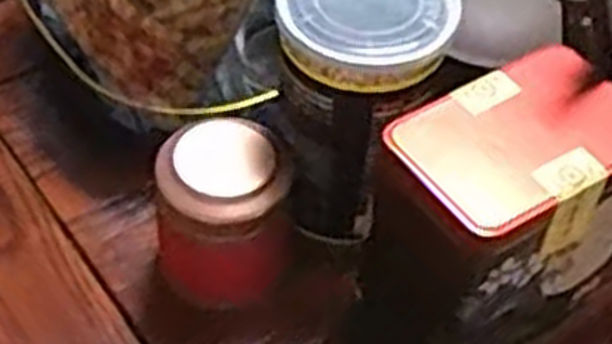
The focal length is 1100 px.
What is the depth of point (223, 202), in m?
0.556
